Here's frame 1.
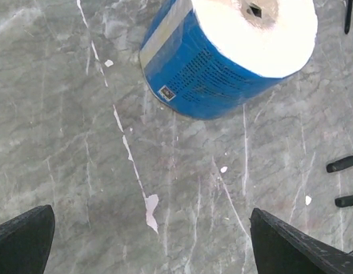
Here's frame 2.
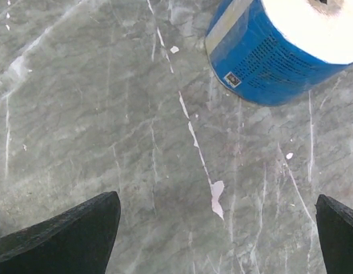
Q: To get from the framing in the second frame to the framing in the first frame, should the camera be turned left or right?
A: right
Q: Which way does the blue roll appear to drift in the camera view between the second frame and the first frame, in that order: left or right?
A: left
